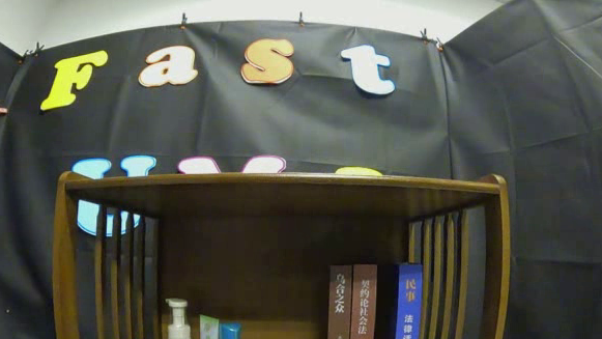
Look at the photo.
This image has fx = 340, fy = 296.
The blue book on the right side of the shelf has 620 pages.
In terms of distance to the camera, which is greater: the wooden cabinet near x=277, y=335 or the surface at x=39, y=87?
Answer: surface at x=39, y=87
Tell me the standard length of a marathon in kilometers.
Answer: About 42.2 kilometers
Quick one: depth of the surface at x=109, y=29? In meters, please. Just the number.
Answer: 1.31
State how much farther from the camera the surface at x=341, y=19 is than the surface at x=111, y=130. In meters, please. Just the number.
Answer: 0.31
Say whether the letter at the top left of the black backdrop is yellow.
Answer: Yes, it is yellow.
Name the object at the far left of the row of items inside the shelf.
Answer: A white pump bottle
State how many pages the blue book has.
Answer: The blue book has 620 pages.
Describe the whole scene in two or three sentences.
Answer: A brown wooden shelf with slatted sides stands in front of black sheeting hung across the wall. A pump bottle, a couple of small tube-like items and a row of upright books are partly visible inside it. Large colorful cut-out letters are attached to the sheeting, with the top row spelling "Fast" and a lower row mostly hidden behind the shelf.
